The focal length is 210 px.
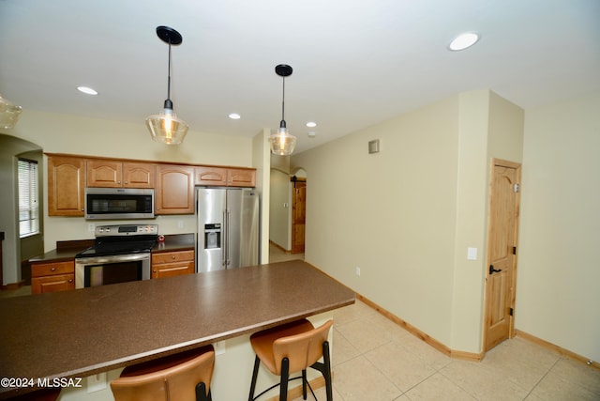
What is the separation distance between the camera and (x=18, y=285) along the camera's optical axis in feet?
12.0

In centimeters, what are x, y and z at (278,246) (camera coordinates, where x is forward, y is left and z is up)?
(684, 68, -148)

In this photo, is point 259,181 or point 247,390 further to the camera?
point 259,181

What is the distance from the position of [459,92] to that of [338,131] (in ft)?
5.55

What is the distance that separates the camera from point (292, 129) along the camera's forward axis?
3430mm

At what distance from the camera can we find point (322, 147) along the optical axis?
4438 mm

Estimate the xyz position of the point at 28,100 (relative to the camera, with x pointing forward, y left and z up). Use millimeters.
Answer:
(2457, 3152, 1165)

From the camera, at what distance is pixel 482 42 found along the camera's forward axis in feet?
4.74

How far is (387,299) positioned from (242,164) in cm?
325

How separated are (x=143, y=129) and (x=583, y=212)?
5534 mm

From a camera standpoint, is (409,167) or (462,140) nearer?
(462,140)

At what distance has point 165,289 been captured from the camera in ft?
5.25

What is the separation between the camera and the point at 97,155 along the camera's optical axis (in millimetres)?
3090

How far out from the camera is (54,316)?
121cm

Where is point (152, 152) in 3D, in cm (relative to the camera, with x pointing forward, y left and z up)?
(337, 235, 76)

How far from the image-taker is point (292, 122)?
10.3 ft

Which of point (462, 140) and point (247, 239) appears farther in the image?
point (247, 239)

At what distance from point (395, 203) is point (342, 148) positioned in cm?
147

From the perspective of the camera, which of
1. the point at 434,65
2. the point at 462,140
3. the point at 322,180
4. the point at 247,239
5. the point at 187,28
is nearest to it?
the point at 187,28

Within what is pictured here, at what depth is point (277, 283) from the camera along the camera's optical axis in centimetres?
175

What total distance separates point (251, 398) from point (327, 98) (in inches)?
107

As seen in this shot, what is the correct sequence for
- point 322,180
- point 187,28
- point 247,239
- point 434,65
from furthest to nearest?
point 322,180
point 247,239
point 434,65
point 187,28

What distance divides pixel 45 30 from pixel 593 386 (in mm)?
5124
